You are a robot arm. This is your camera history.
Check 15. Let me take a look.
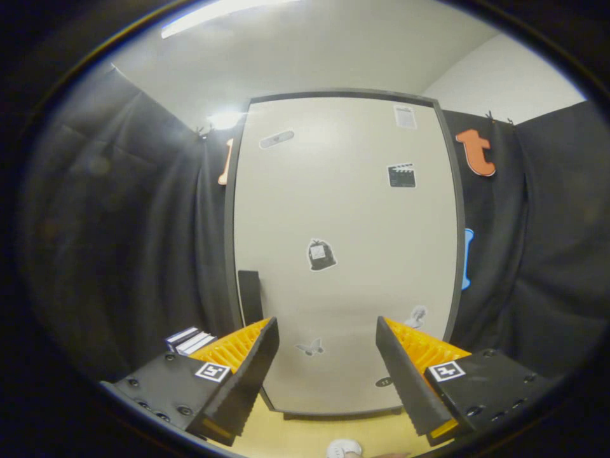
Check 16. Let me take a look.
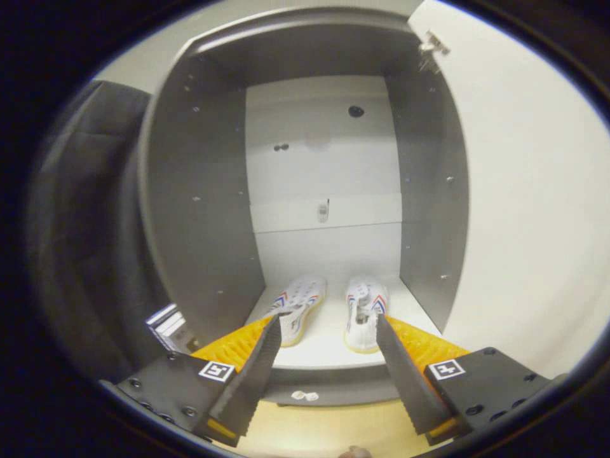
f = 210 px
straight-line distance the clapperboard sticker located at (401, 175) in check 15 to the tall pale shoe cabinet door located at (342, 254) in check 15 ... 15.5 centimetres
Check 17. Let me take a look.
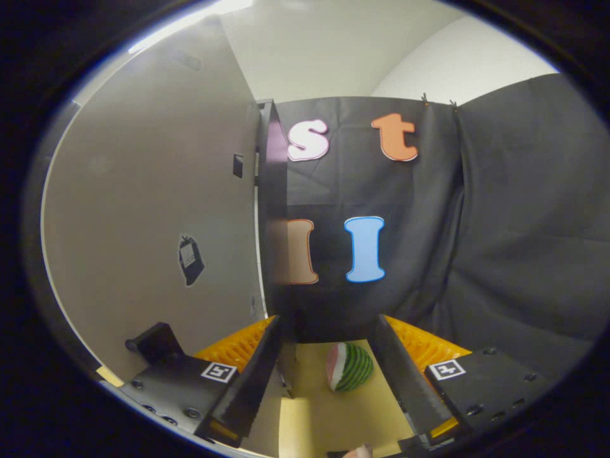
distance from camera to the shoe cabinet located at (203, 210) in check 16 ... 28.9 centimetres
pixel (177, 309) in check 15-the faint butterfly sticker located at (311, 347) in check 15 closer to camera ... The faint butterfly sticker located at (311, 347) in check 15
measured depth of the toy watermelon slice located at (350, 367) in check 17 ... 56.1 centimetres
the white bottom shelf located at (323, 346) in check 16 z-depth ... 25.7 centimetres
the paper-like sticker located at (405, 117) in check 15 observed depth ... 26.9 centimetres
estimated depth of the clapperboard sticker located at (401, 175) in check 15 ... 26.6 centimetres
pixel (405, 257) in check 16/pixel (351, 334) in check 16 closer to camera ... Pixel (351, 334) in check 16
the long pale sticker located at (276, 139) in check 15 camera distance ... 29.9 centimetres
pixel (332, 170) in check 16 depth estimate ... 43.6 centimetres
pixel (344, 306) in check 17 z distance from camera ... 84.4 centimetres
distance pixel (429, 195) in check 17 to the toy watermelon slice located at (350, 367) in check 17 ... 80.1 centimetres
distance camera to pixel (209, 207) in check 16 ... 30.7 centimetres
